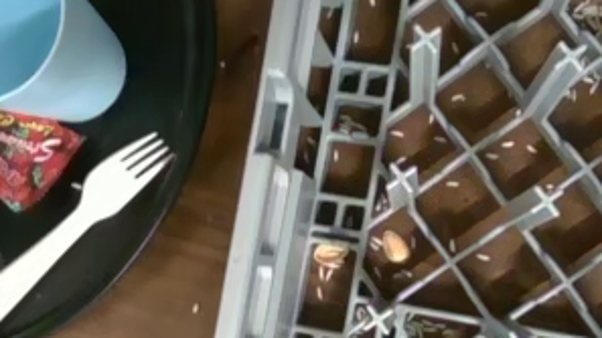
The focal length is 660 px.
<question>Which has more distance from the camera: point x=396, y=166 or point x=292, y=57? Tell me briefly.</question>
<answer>Point x=396, y=166 is the farther one.</answer>
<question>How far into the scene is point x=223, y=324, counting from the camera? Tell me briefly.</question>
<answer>Somewhere near 24.4 cm.</answer>
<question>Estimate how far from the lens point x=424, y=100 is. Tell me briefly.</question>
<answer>Looks like 31.7 cm.</answer>
